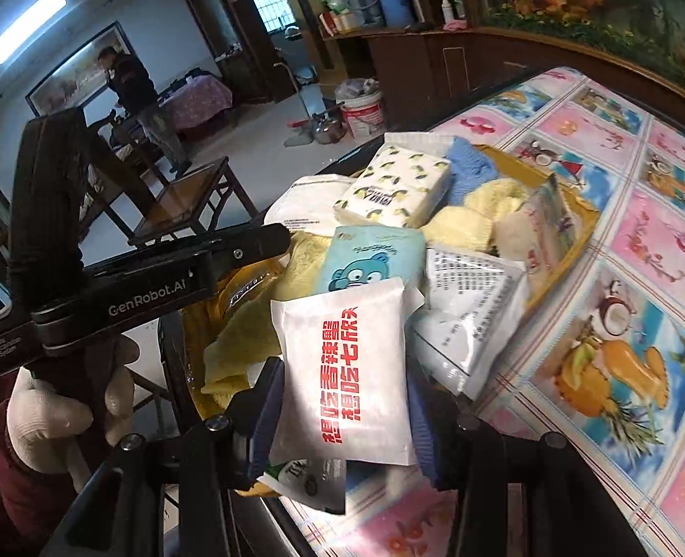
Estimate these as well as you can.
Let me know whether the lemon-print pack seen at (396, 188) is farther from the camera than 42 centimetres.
nope
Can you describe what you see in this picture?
A gripper is holding a white packet with red Chinese writing above a yellow container of cloths and small packs, on a table with a colorful fruit-patterned cover, while a person stands in the room behind.
